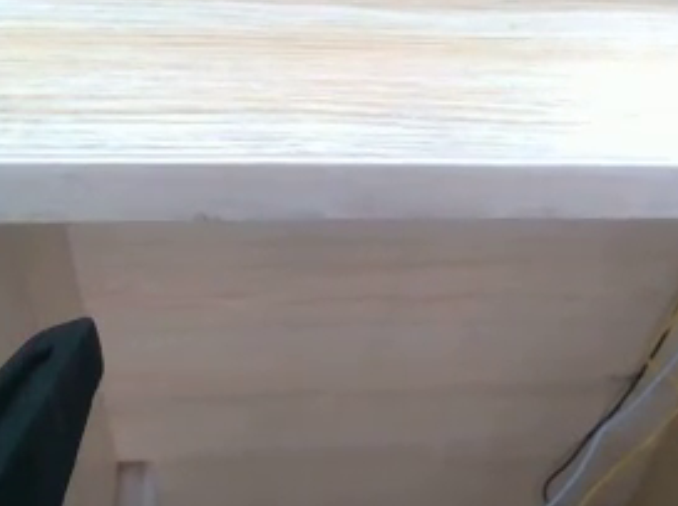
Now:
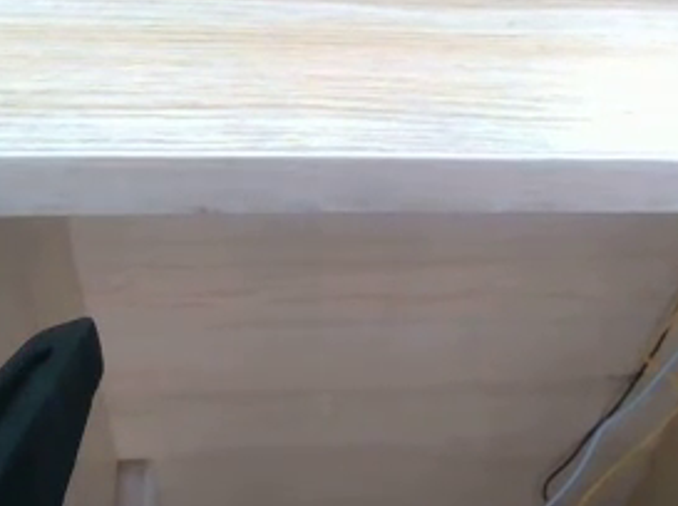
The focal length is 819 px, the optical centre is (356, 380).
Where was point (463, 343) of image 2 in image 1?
[463, 344]
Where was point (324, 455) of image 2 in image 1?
[324, 456]
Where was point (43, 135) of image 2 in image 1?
[40, 140]
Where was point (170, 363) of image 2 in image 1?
[169, 364]
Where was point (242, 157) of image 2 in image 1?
[241, 163]
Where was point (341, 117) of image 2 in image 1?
[341, 122]
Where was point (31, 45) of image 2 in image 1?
[27, 49]
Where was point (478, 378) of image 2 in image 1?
[478, 379]
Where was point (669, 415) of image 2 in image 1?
[669, 416]
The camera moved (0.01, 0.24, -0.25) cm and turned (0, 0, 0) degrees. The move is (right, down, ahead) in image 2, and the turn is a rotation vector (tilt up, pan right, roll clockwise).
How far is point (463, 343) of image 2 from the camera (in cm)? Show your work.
Same point in image 1: (463, 344)
Lens distortion: small
With the camera's turn undone = (463, 344) rotated by (0, 0, 0) degrees = (463, 344)
Parallax in y = 344 − 343 = 1 px, too small to triangulate
Depth by eye ≈ 92.9 cm
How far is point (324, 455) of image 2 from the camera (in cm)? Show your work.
Same point in image 1: (324, 456)
Lens distortion: small
With the camera's turn undone = (324, 456) rotated by (0, 0, 0) degrees = (324, 456)
Parallax in y = 456 − 455 = 1 px, too small to triangulate
Depth by eye ≈ 104.3 cm
